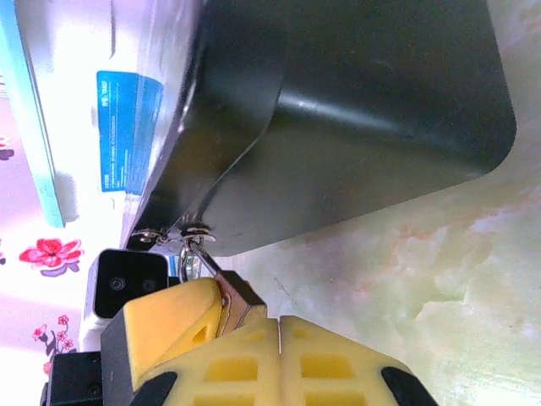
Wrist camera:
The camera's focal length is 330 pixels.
estimated 3D distance, the surface at column 96, row 46 to the surface at column 19, row 139: 62 cm
the surface at column 494, row 259 z distance from camera: 11 cm
3D dist the surface at column 494, row 259 to the surface at column 265, row 350: 9 cm
the surface at column 88, row 321 camera distance: 18 cm
closest to lens, the surface at column 19, row 139 or the surface at column 101, row 205: The surface at column 101, row 205
which farther the surface at column 265, row 350 or the surface at column 96, row 46: The surface at column 96, row 46
